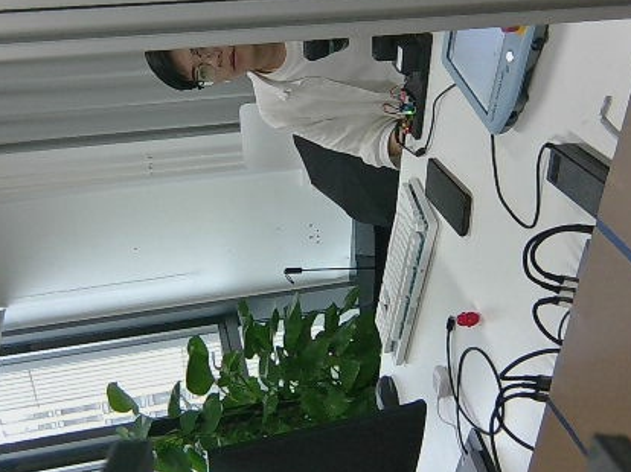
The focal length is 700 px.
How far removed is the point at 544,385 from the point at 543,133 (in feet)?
1.018

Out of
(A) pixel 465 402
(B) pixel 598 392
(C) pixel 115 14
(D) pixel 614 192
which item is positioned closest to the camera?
(C) pixel 115 14

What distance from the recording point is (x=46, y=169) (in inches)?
136.26

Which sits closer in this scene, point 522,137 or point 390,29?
point 390,29

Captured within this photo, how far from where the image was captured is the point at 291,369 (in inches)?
118.95

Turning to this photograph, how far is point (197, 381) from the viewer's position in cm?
301.0

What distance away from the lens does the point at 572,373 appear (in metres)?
0.748

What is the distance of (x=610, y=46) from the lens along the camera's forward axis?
71.6cm

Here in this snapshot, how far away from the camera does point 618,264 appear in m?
0.643

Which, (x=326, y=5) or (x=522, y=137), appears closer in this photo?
(x=326, y=5)

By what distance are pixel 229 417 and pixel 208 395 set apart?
132mm

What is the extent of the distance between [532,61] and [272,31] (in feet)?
1.615

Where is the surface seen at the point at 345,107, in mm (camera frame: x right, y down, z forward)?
(69, -300, 1627)

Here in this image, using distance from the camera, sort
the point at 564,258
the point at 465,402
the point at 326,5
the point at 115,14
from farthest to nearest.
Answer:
the point at 465,402
the point at 564,258
the point at 326,5
the point at 115,14

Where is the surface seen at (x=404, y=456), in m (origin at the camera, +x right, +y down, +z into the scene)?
(0.133, 0.328, 1.072)

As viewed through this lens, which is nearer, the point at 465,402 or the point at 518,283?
the point at 518,283

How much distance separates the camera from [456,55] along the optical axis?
101.2 cm

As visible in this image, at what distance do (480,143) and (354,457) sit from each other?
493 mm

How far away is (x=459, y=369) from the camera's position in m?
1.223

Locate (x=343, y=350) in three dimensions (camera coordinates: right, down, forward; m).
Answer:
(0.118, 0.482, 2.995)

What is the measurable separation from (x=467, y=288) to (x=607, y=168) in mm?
438

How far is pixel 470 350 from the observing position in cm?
116.9

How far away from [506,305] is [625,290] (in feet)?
1.270
